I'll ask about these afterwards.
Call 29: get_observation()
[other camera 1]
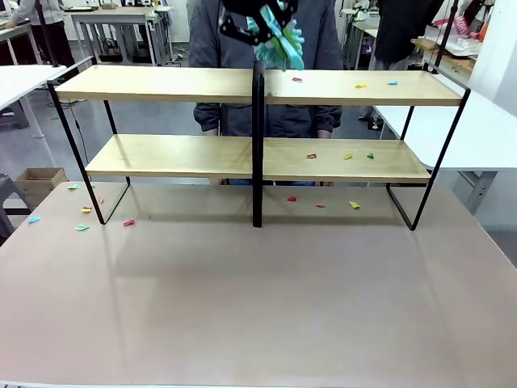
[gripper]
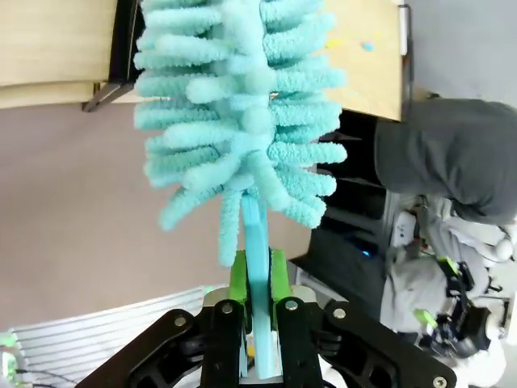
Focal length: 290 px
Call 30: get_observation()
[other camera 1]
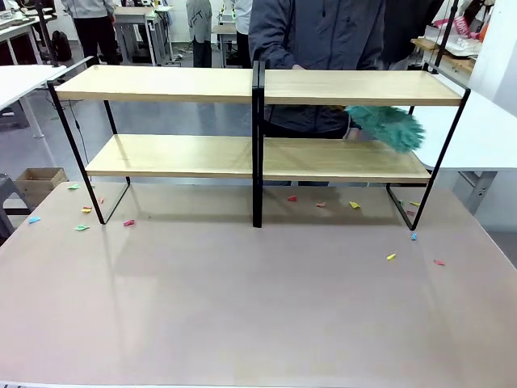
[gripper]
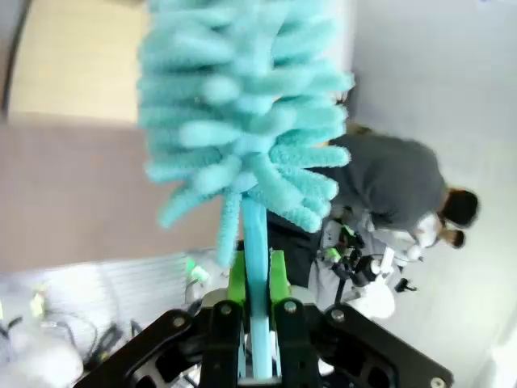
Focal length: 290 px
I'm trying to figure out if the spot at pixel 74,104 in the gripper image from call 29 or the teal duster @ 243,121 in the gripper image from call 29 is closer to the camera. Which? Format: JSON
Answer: {"result": "teal duster @ 243,121 in the gripper image from call 29"}
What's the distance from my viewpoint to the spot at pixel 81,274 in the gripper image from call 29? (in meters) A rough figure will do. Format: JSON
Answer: {"result_m": 0.49}
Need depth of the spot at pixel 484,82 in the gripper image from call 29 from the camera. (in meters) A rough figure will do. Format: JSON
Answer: {"result_m": 2.08}
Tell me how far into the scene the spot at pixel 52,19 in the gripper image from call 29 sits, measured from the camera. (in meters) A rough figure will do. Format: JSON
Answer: {"result_m": 0.13}
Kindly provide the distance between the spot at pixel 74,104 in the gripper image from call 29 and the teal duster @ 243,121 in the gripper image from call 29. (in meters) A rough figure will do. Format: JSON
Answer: {"result_m": 0.47}
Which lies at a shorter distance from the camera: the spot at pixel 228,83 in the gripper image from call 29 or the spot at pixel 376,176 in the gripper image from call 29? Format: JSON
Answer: {"result": "spot at pixel 228,83 in the gripper image from call 29"}
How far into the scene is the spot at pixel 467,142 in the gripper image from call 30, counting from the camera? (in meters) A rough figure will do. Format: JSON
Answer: {"result_m": 2.56}
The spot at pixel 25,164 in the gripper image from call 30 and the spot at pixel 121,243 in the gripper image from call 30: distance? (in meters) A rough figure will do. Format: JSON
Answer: {"result_m": 0.36}
